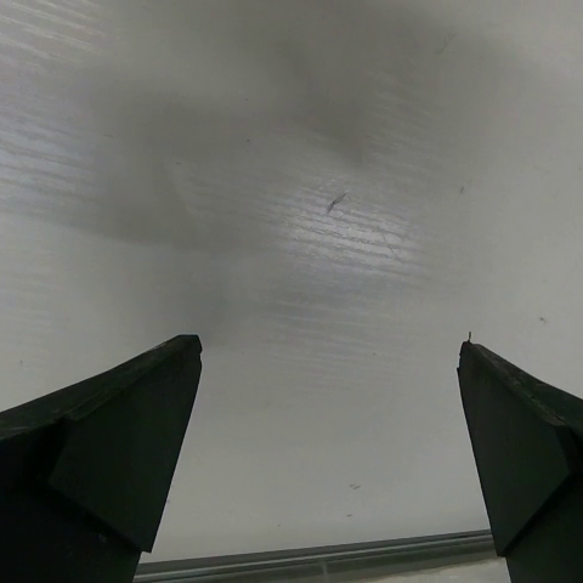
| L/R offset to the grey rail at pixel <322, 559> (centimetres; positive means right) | -1.3 |
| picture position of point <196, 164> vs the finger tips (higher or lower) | higher |
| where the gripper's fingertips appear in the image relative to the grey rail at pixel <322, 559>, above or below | above |
